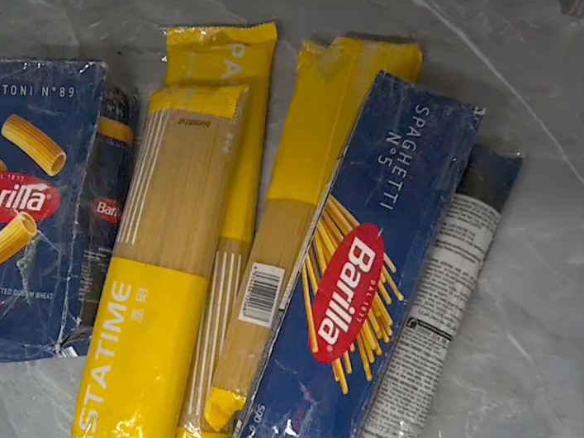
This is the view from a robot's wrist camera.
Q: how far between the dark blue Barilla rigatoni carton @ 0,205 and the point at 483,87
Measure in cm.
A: 36.1 centimetres
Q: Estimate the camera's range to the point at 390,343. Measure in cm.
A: 33.3 centimetres
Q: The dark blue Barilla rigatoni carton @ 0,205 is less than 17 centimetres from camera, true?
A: no
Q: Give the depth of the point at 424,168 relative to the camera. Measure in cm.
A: 35.4 centimetres
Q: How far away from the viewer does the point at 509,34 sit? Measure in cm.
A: 43.0 centimetres
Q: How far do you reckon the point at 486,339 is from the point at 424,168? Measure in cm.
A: 11.9 centimetres
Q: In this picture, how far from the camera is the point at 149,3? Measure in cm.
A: 49.1 centimetres
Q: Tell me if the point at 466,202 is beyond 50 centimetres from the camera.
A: no
